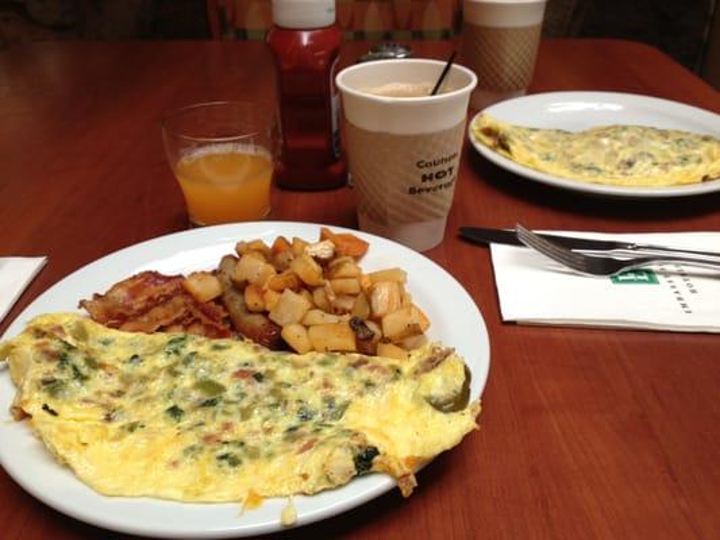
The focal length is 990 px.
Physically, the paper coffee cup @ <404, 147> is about 114 millimetres in length.
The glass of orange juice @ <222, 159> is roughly 68 millimetres across.
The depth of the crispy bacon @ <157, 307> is 552 millimetres.
